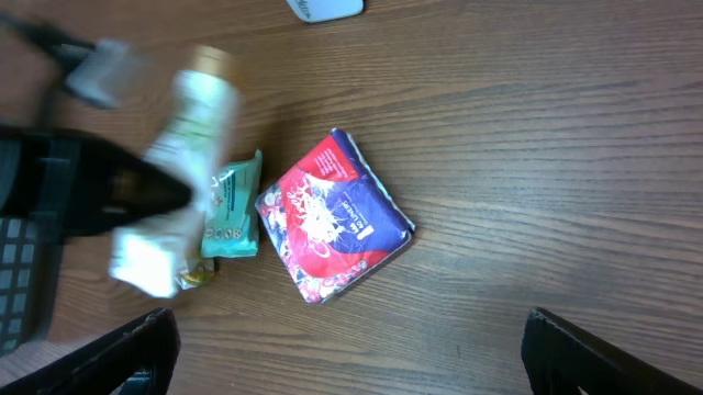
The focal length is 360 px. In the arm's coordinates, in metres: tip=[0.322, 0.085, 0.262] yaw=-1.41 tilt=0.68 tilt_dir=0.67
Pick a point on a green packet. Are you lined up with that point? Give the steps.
Green packet: pixel (231, 236)
Spot straight below the gripper: (452, 270)
Error right in the image ~ -0.251 m
Error up in the image ~ 0.035 m
Image right, in the arm's axes = (cos(yaw), sin(yaw)) = (cos(-1.41), sin(-1.41)) = (0.160, -0.987)
Image up, in the arm's axes = (-sin(yaw), cos(yaw)) = (0.987, 0.160)
Move = error right * image right + error up * image up = -0.251 * (0.160, -0.987) + 0.035 * (0.987, 0.160) = (-0.006, 0.253) m
Goal = tip + move = (0.322, 0.085) + (-0.006, 0.253) = (0.316, 0.338) m
Distance to move = sqrt((-0.006)**2 + 0.253**2) = 0.253 m
Lined up (within 0.02 m)? 0.253 >= 0.02, so no
